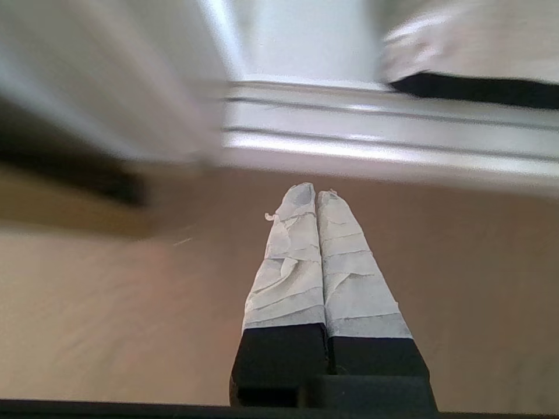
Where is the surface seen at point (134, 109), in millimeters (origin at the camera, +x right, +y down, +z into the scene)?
(-134, -92, 351)

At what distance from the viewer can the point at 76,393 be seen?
0.543 metres

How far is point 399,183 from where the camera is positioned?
562mm

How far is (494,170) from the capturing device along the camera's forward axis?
50.1cm

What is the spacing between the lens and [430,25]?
41.1cm

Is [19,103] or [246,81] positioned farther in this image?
[246,81]

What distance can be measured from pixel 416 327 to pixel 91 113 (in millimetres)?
481

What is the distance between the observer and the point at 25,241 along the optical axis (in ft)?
1.911

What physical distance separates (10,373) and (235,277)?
362 millimetres

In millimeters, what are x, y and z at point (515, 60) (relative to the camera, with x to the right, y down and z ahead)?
(244, -154, 399)

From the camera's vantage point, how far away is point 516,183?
1.749 ft

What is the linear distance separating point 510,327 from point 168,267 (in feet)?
1.619

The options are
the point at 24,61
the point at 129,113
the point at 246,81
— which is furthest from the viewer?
the point at 246,81

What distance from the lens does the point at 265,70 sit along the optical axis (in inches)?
19.73

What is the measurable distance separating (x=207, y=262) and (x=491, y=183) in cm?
42.4

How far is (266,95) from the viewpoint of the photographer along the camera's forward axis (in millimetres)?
508

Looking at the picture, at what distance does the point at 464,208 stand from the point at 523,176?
86 millimetres

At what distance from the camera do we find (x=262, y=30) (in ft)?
1.613

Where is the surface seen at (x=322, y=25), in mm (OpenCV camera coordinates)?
(56, -240, 502)

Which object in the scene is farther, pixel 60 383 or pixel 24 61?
pixel 60 383

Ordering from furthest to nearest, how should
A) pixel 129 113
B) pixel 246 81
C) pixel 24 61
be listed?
pixel 246 81 → pixel 129 113 → pixel 24 61

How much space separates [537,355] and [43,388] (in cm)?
70.3

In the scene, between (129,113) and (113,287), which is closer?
(129,113)
